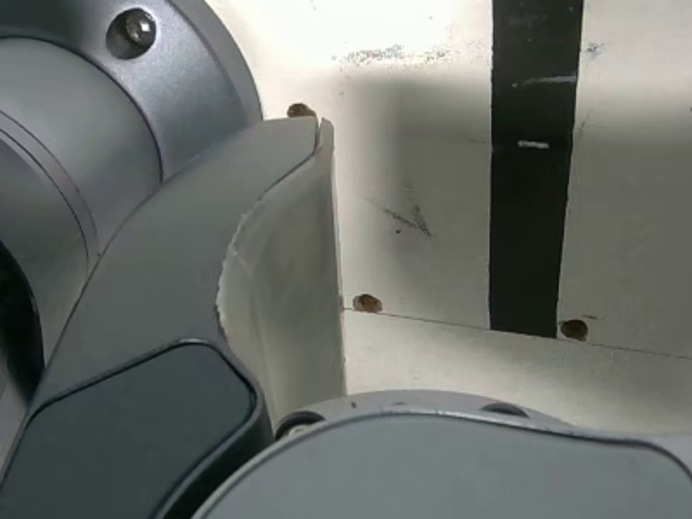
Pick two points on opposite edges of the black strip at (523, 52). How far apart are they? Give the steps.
Physical size ≈ 2.0 cm
Edge pixels: (492, 50), (578, 57)
Size in the image = sqrt((578 - 492)^2 + (57 - 50)^2) = 86 px
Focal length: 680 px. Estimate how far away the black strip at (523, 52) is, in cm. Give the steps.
Distance = focal length * physical size / size in the image = 680 * 2.0 / 86 = 15.8 cm
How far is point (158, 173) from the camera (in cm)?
18.4
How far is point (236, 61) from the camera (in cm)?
18.1
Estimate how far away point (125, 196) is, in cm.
16.9
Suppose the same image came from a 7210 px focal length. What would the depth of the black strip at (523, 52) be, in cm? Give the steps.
Distance = focal length * physical size / size in the image = 7210 * 2.0 / 86 = 167.7 cm
